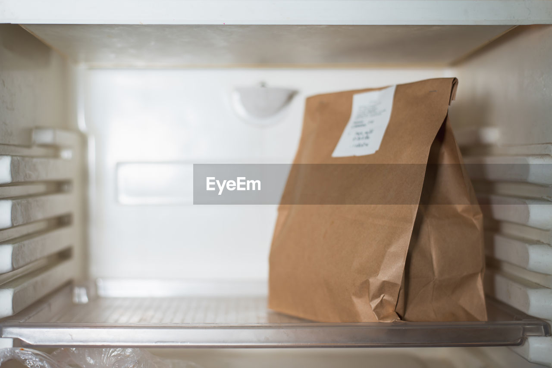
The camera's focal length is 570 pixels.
Along the viewing direction, how far away is the surface at (533, 216)? Measure in cm. Number only. -> 52
how far away is the brown paper bag @ (387, 220) from the white label sticker @ (366, 123)
Measure in cm. Number only. -> 11
Does the brown paper bag @ (387, 220) lie beyond 21 centimeters of the camera? -> Yes.
What depth does the camera see the white dome light cover at? Measure in cm. Number only. -> 66
Could you estimate how far the white label sticker is from the camera? Measure in cm. Number only. -> 58
What is the distance between the camera and the surface at (510, 94)? Measure in cm. Number only. -> 58
